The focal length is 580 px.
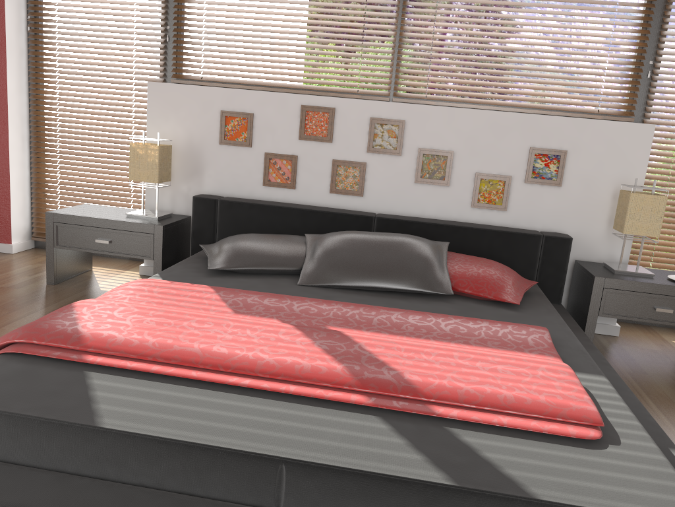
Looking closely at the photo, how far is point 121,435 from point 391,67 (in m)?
2.87

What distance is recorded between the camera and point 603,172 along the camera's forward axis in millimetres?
3237

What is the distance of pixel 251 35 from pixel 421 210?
152cm

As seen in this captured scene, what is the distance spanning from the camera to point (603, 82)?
11.3ft

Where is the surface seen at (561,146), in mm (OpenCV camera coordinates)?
(1241, -590, 3242)

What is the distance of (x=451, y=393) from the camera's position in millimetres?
1601

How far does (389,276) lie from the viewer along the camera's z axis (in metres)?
2.67

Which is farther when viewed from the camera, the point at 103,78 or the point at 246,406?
the point at 103,78

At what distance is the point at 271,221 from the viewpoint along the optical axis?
3.38 m

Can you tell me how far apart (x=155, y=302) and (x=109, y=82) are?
2.25 metres

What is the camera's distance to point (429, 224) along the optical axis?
325 cm

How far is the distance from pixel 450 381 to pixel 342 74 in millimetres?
2512

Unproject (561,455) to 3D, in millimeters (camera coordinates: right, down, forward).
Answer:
(542, 488, 1416)

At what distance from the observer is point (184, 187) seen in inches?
142

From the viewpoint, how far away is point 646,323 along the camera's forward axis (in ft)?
12.0

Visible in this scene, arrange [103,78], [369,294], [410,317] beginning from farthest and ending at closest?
1. [103,78]
2. [369,294]
3. [410,317]

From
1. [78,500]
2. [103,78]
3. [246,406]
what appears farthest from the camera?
[103,78]

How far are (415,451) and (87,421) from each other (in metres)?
0.77

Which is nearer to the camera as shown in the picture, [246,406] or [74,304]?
[246,406]

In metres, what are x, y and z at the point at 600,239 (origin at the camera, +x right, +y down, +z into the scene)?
(1.49, -0.08, 3.31)

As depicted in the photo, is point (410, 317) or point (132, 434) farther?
point (410, 317)

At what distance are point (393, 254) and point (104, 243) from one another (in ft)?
5.42

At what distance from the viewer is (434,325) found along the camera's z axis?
2.20m
